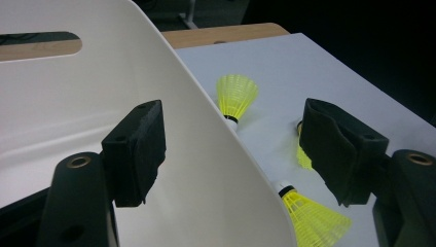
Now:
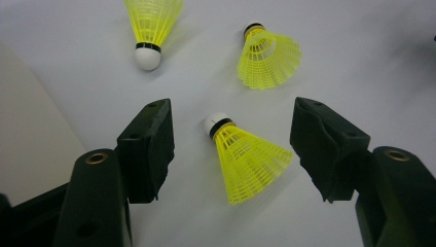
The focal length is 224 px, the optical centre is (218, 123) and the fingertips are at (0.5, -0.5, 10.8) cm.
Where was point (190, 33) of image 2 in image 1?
[256, 115]
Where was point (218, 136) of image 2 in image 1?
[284, 199]
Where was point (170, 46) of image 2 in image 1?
[241, 122]
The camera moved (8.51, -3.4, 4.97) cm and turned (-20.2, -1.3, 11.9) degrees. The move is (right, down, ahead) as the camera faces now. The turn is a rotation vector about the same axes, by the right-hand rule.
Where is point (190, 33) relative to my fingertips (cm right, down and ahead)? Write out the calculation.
Same point in image 1: (256, 115)
Lens distortion: small
Without the rotation = (256, 115) rotated by (20.2, 1.3, -11.9) degrees = (253, 22)
Shift in x = 253 − 190 = 63 px
Pixels from centre = 253 − 218 = 35 px
Depth = (focal length × move right − pixels from centre × move ahead) / shift = (224 × 8.51 − 35 × 4.97) / 63 = (1906.24 − 173.95) / 63 = 1732.29 / 63 = 27.5 cm
Right of the camera = (x − centre x) × depth / focal length = (190 − 218) × 27.5 / 224 = -3.4 cm
Down from the camera = (y − centre y) × depth / focal length = (33 − 123) × 27.5 / 224 = -11.0 cm
Offset = (right, down, depth) − fingertips = (-3.4, -11.0, 27.5) − (0.5, -0.5, 10.8) = (-3.9, -10.5, 16.7) cm
Between the fingers? no
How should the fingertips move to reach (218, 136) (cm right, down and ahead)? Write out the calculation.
Same point in image 1: (284, 199)
Lens distortion: small
Without the rotation = (284, 199) rotated by (20.2, 1.3, -11.9) degrees = (292, 103)
Shift in x = 292 − 218 = 74 px
Pixels from centre = 292 − 218 = 74 px
Depth = (focal length × move right − pixels from centre × move ahead) / shift = (224 × 8.51 − 74 × 4.97) / 74 = (1906.24 − 367.78) / 74 = 1538.46 / 74 = 20.8 cm
Right of the camera = (x − centre x) × depth / focal length = (218 − 218) × 20.8 / 224 = 0.0 cm
Down from the camera = (y − centre y) × depth / focal length = (136 − 123) × 20.8 / 224 = 1.2 cm
Offset = (right, down, depth) − fingertips = (0.0, 1.2, 20.8) − (0.5, -0.5, 10.8) = (-0.5, 1.7, 10.0) cm
Between the fingers? no
